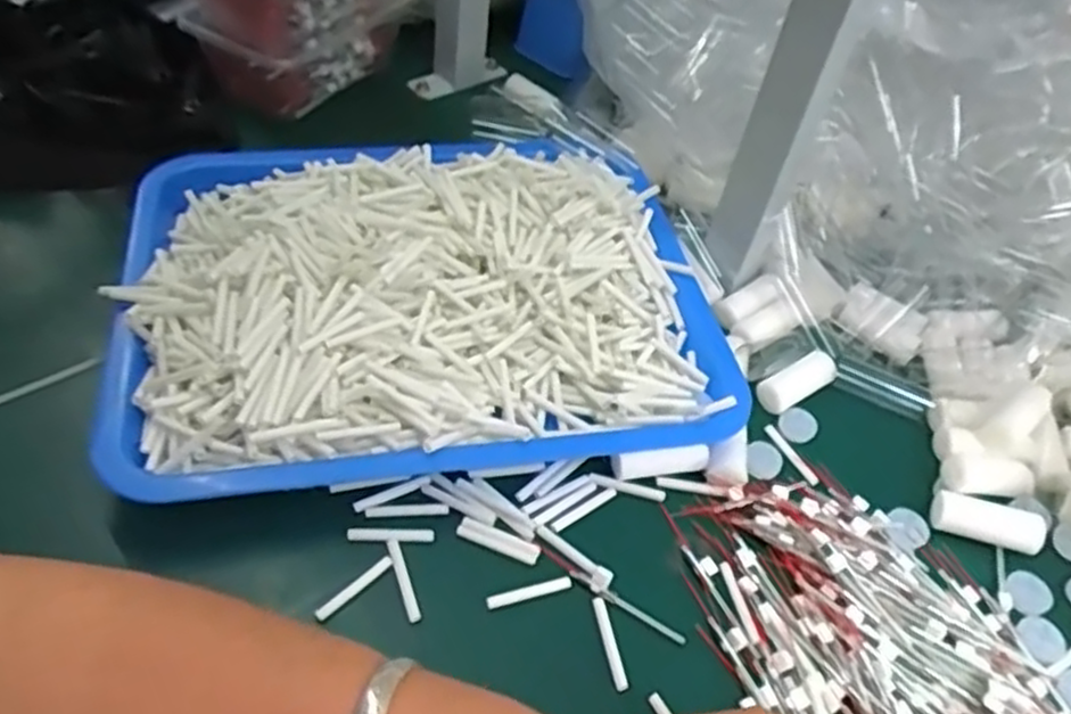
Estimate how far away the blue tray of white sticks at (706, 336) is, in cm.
46.3
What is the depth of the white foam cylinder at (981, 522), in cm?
42.4
